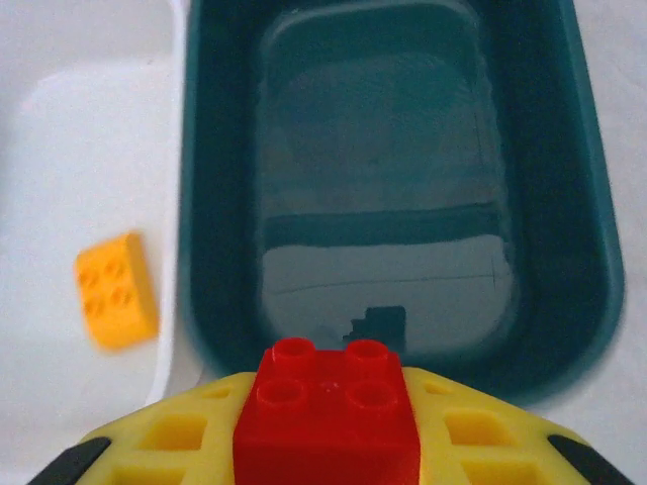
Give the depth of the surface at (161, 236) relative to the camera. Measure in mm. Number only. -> 235
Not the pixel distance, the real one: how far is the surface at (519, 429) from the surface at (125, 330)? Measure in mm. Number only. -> 193
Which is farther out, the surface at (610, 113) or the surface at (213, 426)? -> surface at (610, 113)
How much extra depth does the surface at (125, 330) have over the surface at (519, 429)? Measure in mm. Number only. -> 141
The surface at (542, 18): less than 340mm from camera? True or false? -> True
